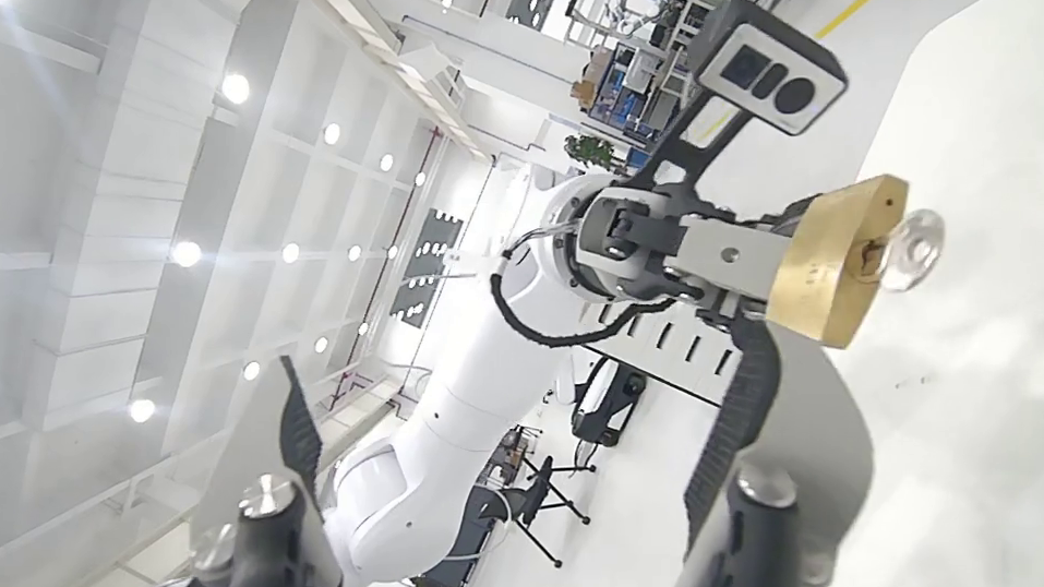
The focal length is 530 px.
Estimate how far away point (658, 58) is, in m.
4.986
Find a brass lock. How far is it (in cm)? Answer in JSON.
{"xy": [835, 260], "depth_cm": 14.1}
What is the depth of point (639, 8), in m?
5.287
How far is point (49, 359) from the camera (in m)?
3.224
